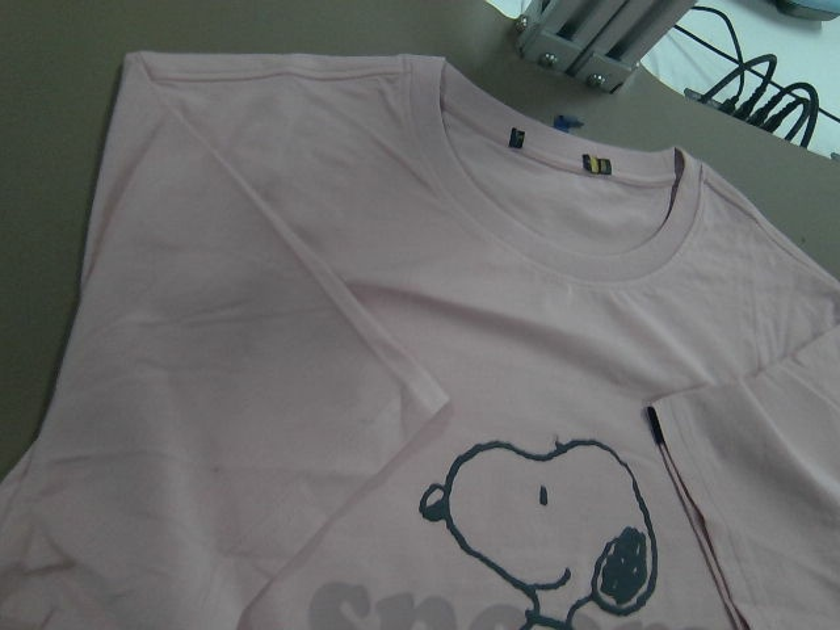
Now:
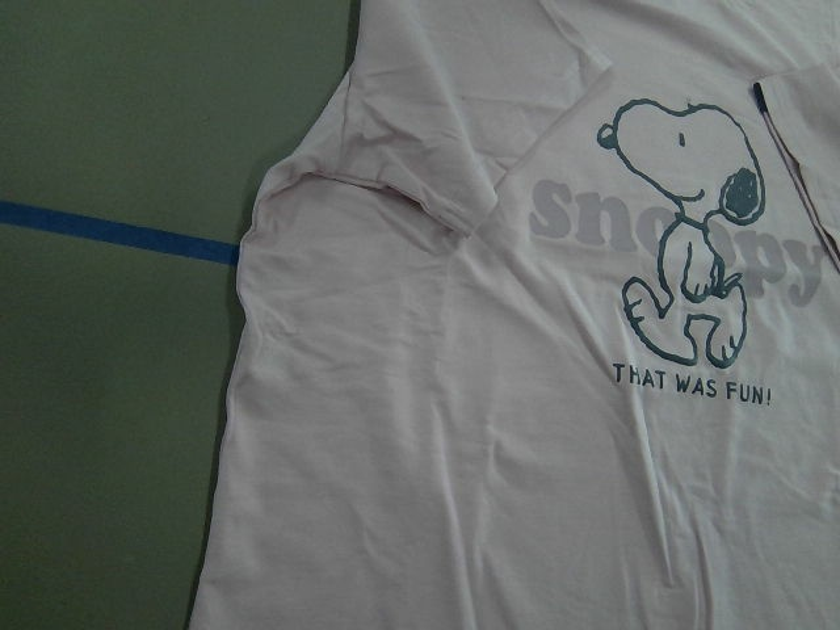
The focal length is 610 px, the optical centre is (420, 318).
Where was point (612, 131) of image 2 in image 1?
[442, 495]
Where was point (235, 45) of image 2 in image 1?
out of view
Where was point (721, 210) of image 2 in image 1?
[593, 597]
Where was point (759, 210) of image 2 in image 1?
[647, 589]
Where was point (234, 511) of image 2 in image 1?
out of view
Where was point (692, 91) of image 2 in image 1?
[563, 423]
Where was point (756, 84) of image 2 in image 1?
[650, 408]
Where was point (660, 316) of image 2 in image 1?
out of view
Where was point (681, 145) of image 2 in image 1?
[542, 503]
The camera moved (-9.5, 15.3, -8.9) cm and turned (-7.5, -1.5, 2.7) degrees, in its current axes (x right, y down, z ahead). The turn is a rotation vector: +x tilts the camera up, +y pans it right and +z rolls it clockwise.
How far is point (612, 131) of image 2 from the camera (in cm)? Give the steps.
Match in image 1: (442, 495)
Lens distortion: small
Corrected for the turn = (442, 495) rotated by (7.5, 1.5, -2.7) degrees = (463, 410)
Shift in y = 410 - 131 = 279 px
Pixels from centre = 410 - 318 = 92 px
Depth = (focal length * move down - pixels from centre * move ahead) / shift = (610 * 15.3 - 92 * (-8.9)) / 279 = (9333 - (-818.8)) / 279 = 10151.8 / 279 = 36.4 cm
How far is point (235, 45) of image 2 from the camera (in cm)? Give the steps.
Match in image 1: out of view, so can't triangulate
Depth ≈ 30.7 cm
